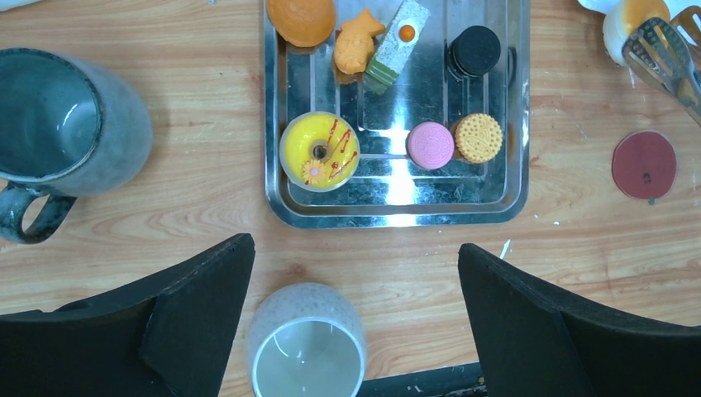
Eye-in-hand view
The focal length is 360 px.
**To move the view from the pink cake over to the off-white mug located at (305, 337), should the frame pan left or right?**
left

**Suppose a hand passes sideways just in front of the lens, blocking the pink cake earlier than the off-white mug located at (305, 337). From which side, right or left, did it enter?**
right

**Sweeping a ruler's edge top-to-bottom across the picture, which object does it meet first, the off-white mug located at (305, 337) or the grey mug located at (76, 131)?**
the grey mug

**To approach the grey mug located at (76, 131) from its side facing away from the gripper, should you come in from the right or left, in the camera's view?**
left

**Compared with the off-white mug located at (305, 337), does the pink cake have more room between it and the photo's top edge?**
no

